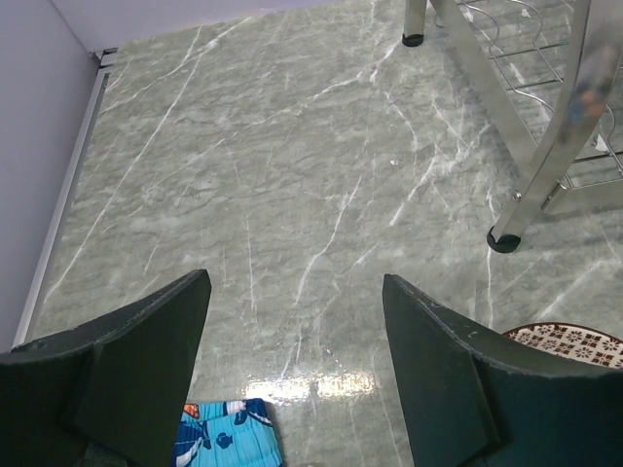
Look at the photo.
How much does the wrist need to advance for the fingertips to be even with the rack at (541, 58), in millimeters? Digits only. 306
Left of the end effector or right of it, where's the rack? right
